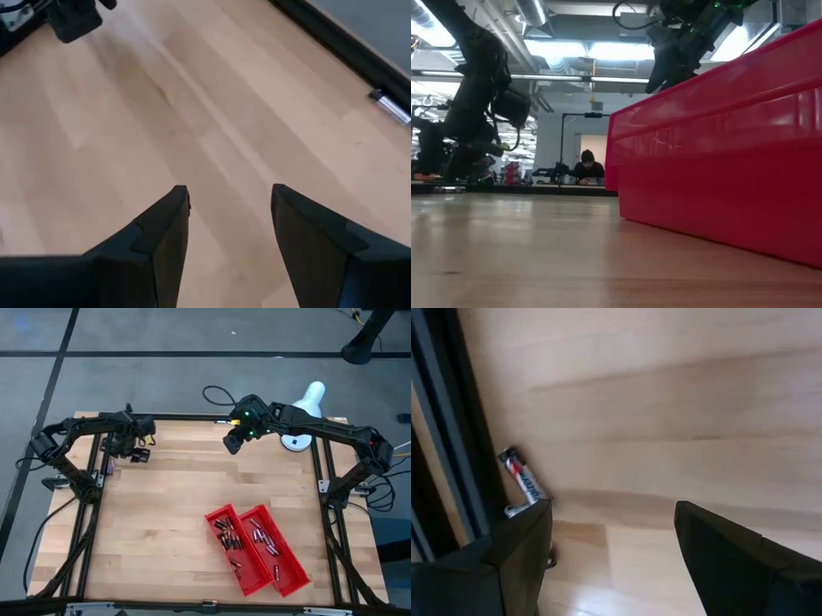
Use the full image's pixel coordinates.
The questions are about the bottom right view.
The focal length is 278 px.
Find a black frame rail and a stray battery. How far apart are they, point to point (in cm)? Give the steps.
Black frame rail: at (441, 419), depth: about 14.0 cm
Stray battery: at (521, 482), depth: about 15.3 cm
Gap across the image: about 5.0 cm
Depth gap = 15.3 - 14.0 = 1.3 cm
Total distance = sqrt(gap across the image^2 + depth gap^2) = sqrt(5.0^2 + 1.3^2) = 5.2 cm
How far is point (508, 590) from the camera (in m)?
0.065
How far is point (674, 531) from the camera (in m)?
0.140
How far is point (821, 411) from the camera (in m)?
0.100
